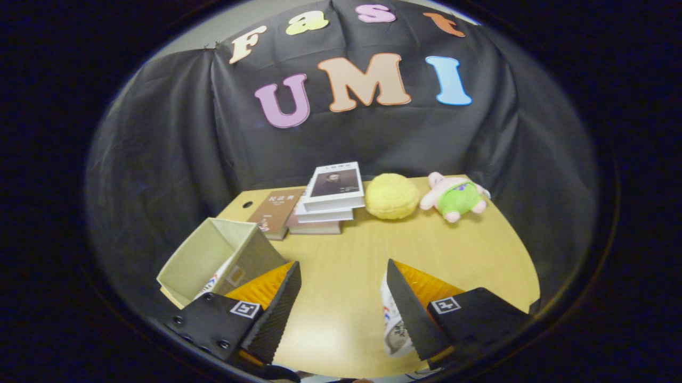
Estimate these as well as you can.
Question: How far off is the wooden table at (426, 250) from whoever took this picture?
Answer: Around 0.401 m.

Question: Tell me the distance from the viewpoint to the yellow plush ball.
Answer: Close to 0.491 m.

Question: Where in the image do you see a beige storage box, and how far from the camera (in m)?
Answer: (213, 255), 0.360 m

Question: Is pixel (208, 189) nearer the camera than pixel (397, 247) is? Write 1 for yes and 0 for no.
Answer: 0

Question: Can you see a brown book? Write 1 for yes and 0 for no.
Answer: 1

